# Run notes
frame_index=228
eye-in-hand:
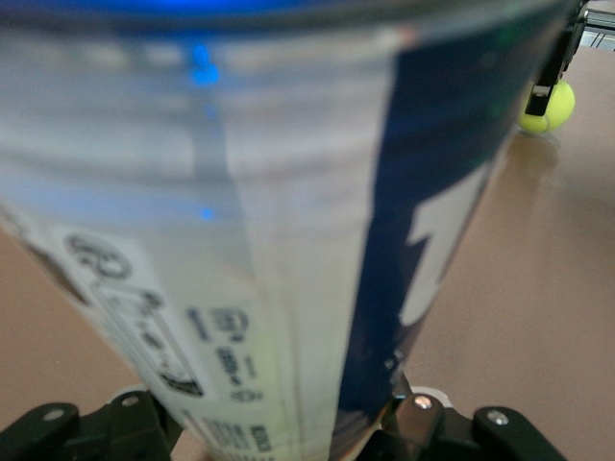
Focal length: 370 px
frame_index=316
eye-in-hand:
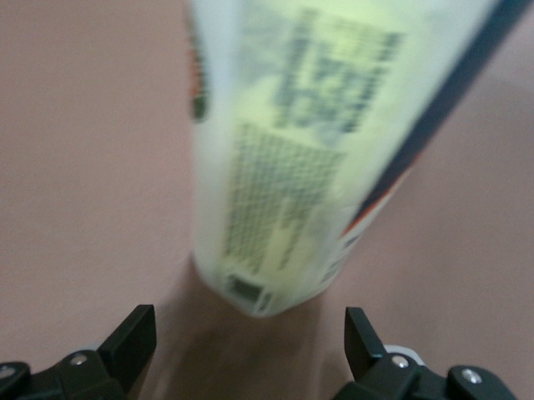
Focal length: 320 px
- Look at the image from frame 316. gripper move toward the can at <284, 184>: Right by 14mm, up by 74mm, back by 69mm.
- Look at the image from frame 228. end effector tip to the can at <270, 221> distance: 127mm.
